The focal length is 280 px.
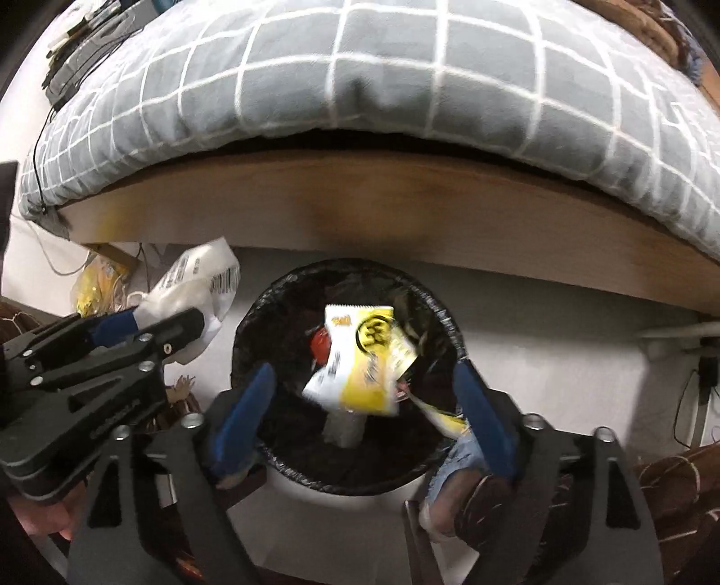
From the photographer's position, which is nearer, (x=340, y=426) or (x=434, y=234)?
(x=434, y=234)

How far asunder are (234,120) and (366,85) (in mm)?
72

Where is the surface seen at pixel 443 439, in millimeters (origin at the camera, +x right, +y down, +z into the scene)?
(84, 159, 265)

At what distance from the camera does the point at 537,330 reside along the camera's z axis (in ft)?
1.723

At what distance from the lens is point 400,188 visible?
0.626 feet

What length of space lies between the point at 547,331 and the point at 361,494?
1.674 ft

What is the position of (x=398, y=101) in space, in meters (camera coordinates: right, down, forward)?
(0.015, -0.087, 0.104)

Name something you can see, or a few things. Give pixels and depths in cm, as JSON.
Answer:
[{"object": "black liner", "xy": [342, 468], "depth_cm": 30.0}]

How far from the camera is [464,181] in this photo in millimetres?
169

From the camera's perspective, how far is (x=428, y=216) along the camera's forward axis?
0.223 meters

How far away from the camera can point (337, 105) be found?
10.8 cm

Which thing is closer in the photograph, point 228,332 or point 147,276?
point 228,332

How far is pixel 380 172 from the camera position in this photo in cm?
17.6

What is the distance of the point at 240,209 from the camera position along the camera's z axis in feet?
0.810

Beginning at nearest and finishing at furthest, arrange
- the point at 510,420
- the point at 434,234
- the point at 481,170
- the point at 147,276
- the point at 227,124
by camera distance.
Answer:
the point at 510,420, the point at 227,124, the point at 481,170, the point at 434,234, the point at 147,276

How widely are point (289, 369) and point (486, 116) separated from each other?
40.7 cm

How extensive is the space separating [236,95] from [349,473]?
1.226 ft

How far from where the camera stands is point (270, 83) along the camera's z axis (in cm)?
10.0
